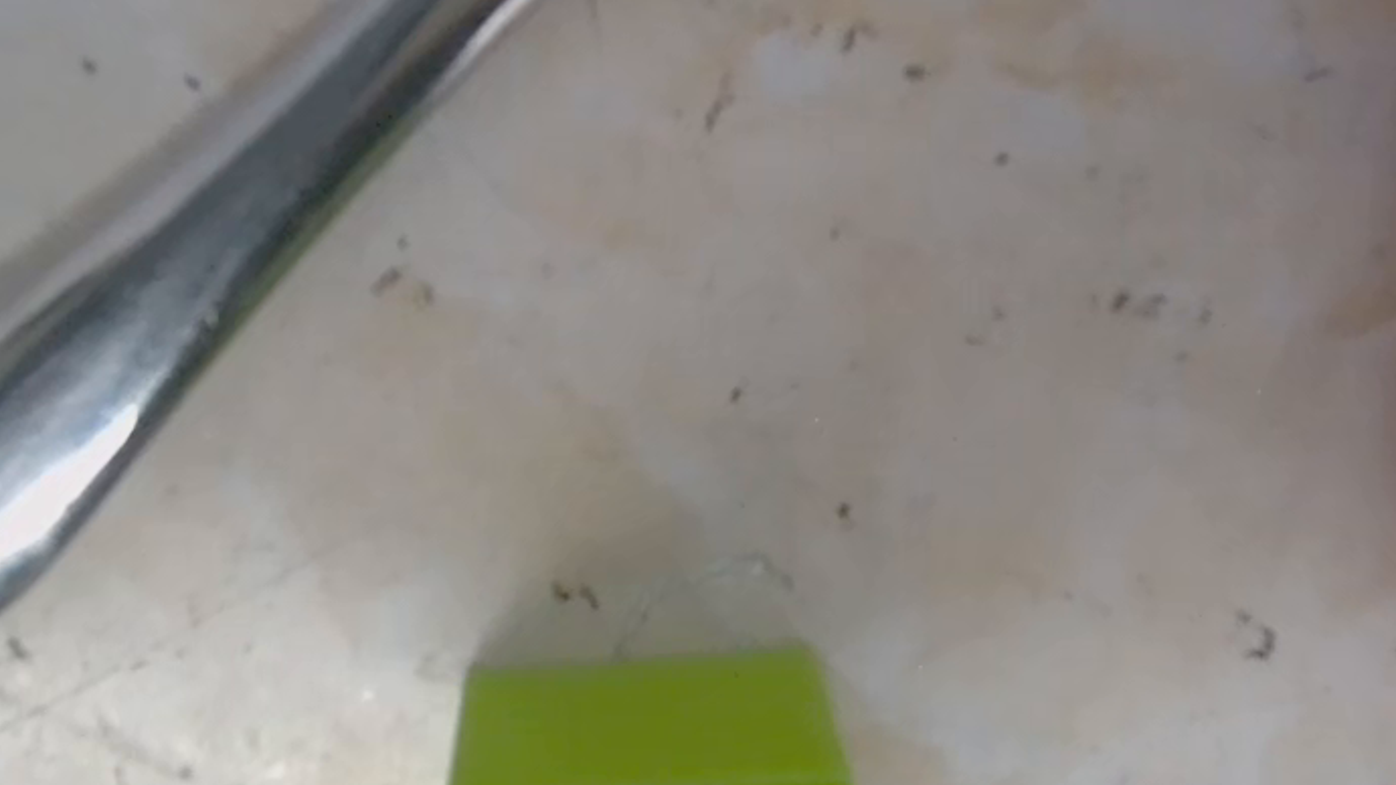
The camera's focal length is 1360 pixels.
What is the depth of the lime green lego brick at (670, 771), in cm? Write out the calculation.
Physical size ≈ 3.1 cm
Opposite edges: (454, 771), (846, 771)
Size in the image = 846 - 454 = 392 px
Depth = focal length × physical size / size in the image = 1360 × 3.1 / 392 = 10.8 cm
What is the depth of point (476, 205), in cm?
11.0
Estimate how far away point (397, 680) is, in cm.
12.4
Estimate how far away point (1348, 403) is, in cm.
11.7
